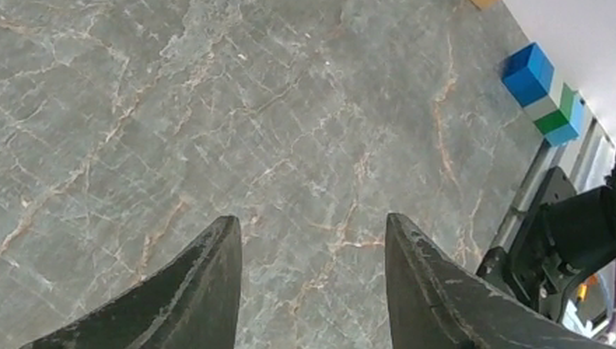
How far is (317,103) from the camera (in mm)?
410

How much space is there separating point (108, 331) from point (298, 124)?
0.31 meters

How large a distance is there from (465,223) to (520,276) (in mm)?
63

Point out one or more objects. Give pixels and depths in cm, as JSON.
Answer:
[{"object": "grey worktop", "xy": [66, 66], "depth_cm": 29.4}]

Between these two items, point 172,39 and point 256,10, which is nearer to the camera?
point 172,39

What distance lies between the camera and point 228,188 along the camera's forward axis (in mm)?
332

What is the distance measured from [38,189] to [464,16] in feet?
1.63

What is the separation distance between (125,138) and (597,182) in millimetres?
577

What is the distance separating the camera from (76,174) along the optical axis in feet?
0.90

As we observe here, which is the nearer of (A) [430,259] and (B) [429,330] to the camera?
(B) [429,330]

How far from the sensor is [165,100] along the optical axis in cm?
32.6

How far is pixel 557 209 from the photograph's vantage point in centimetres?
53.0

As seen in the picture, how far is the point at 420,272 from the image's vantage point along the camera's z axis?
0.10m

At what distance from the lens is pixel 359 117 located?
0.44m

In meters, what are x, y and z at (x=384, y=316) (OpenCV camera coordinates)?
(0.047, 0.086, 0.373)

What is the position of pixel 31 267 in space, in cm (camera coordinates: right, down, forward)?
(-11.2, 3.7, 24.8)

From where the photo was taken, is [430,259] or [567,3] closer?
[430,259]

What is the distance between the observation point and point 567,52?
30.04 inches
